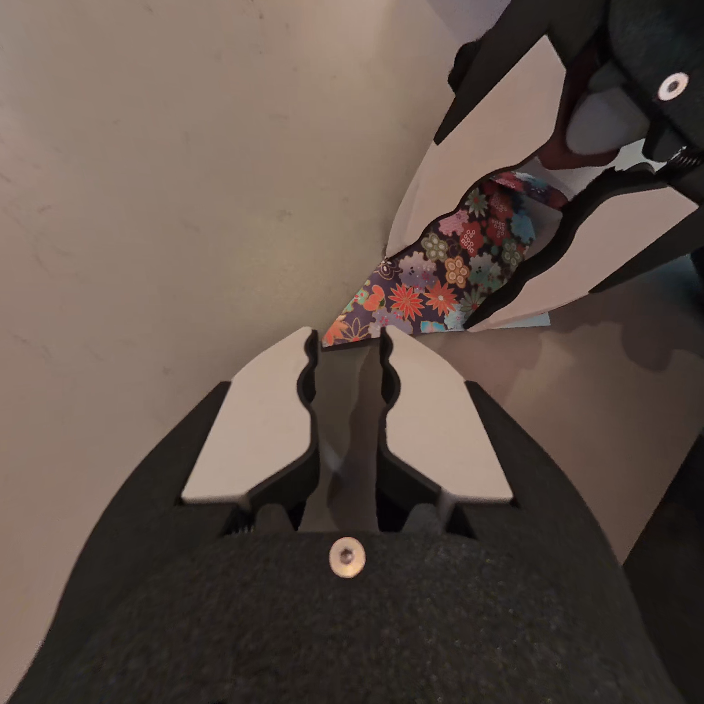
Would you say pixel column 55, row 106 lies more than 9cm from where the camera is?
yes
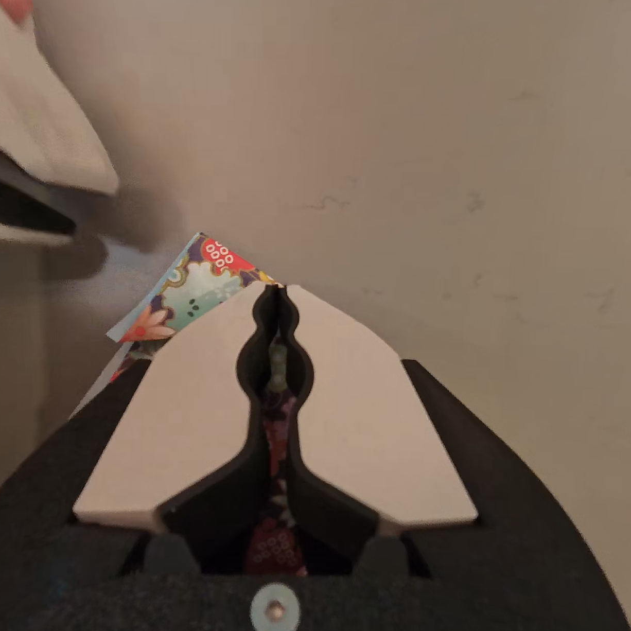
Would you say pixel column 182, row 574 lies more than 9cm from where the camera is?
no
